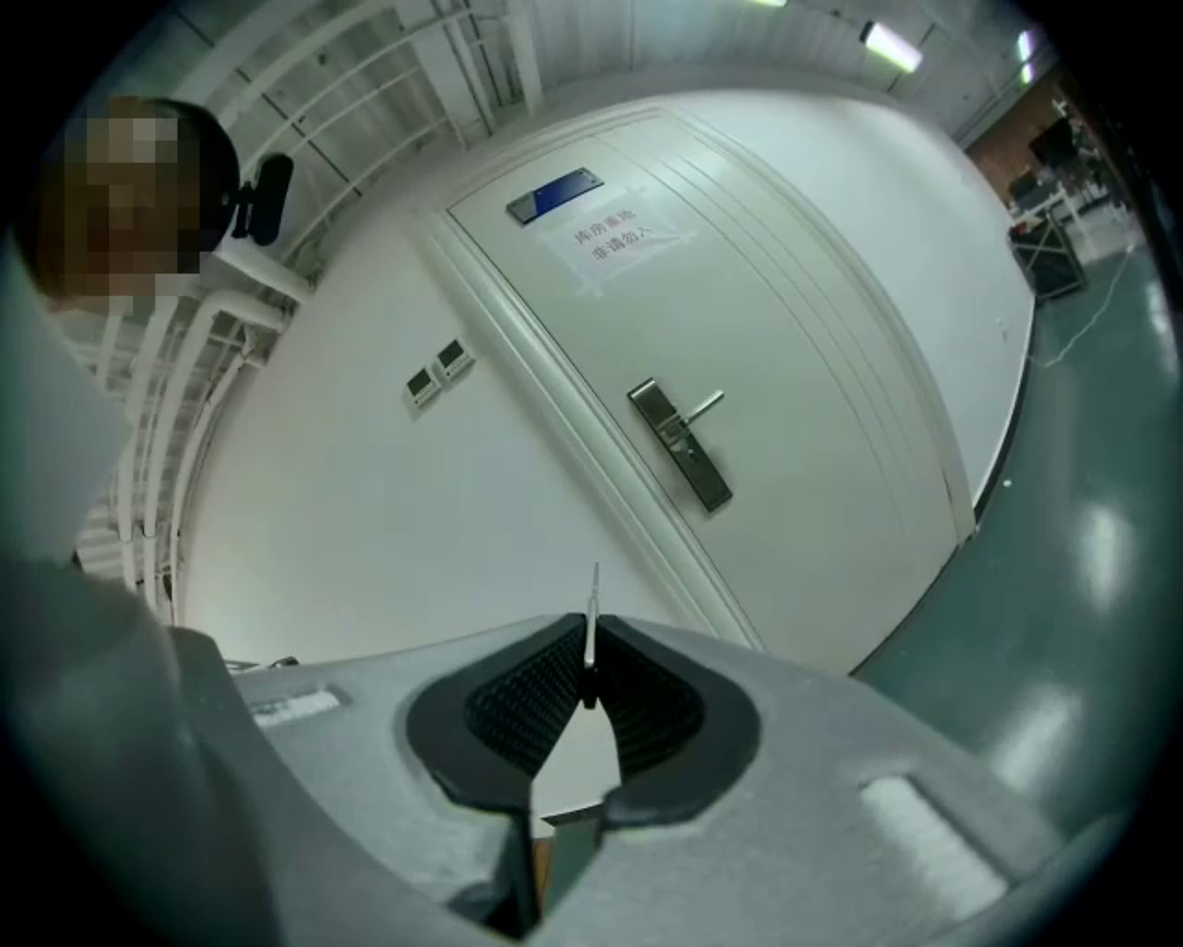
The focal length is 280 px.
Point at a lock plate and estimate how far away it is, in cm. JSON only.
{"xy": [681, 444], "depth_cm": 60.3}
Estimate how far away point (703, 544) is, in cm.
61.3
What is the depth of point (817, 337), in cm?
58.0
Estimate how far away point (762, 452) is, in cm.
60.0
